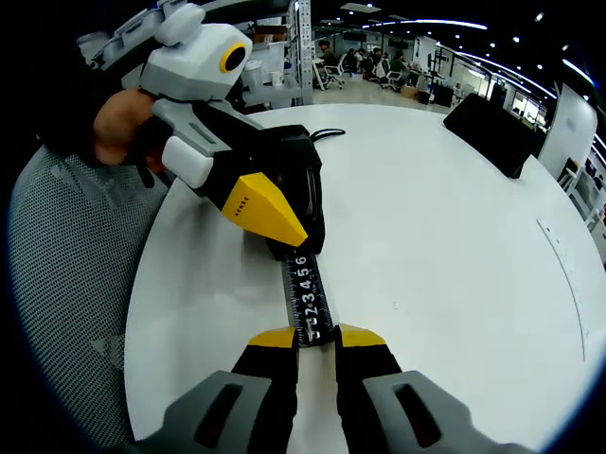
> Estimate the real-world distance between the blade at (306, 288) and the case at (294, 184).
Approximately 6.6 cm.
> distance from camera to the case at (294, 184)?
Somewhere near 12.5 cm.
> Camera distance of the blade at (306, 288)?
Depth: 12.5 cm.
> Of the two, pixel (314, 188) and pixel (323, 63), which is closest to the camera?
Pixel (314, 188), I think.
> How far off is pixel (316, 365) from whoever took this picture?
Roughly 10.8 cm from the viewpoint.
